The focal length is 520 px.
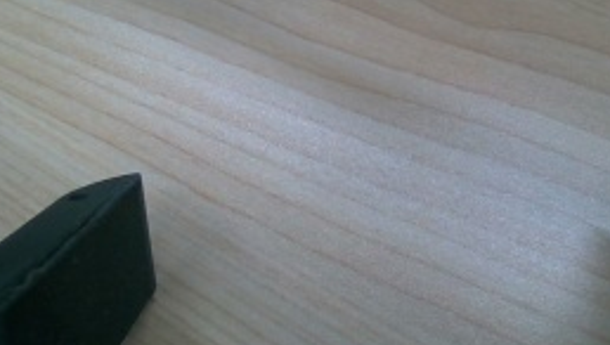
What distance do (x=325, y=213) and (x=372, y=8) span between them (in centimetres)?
5.9

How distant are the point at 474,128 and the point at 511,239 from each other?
0.027m

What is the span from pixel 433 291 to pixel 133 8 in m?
0.105

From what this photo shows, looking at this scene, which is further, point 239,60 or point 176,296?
point 239,60

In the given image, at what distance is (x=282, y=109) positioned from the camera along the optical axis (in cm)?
12.2

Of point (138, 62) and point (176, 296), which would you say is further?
point (138, 62)

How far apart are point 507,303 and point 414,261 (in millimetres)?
20

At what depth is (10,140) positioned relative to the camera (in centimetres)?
12.4

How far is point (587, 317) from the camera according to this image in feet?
0.318

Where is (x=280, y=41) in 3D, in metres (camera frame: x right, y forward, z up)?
(-0.006, 0.131, 0.034)

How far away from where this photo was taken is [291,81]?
0.411 ft

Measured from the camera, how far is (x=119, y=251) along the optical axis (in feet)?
0.251

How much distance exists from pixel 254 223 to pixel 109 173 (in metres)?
0.035

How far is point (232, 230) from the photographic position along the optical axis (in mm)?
110

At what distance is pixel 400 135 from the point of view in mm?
117

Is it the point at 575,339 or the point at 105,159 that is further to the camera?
the point at 105,159

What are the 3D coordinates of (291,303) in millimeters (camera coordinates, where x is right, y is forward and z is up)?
(-2, 103, -26)

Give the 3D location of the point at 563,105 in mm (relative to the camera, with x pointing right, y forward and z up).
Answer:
(62, 117, 16)

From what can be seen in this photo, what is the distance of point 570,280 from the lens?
0.100 meters

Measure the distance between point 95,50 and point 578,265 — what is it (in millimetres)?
124

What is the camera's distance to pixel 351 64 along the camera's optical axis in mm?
127
